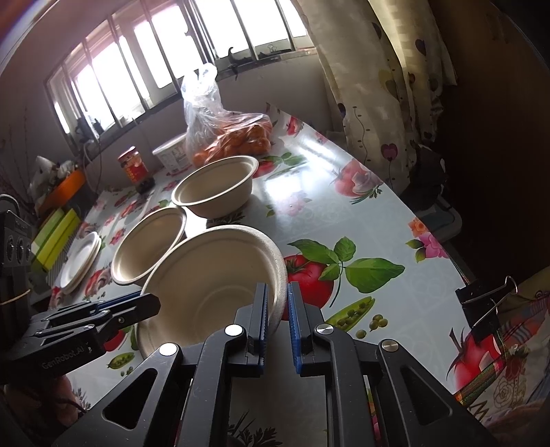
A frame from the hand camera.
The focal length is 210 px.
What's the camera's distance to point (255, 395)? -> Around 4.8 inches
Does point (174, 149) sit beyond the 30 inches mark from the camera? (yes/no) -> No
What's the depth to point (197, 246)? -> Around 7.3 inches
How far does point (365, 211) lie from the point of view of this shot? -> Around 8.6 inches
Can you tell how far point (140, 89) is from the camera? -> Around 20.3 inches
Taking 7 inches as the threshold, is point (244, 407) beyond it from the camera? (yes/no) -> No
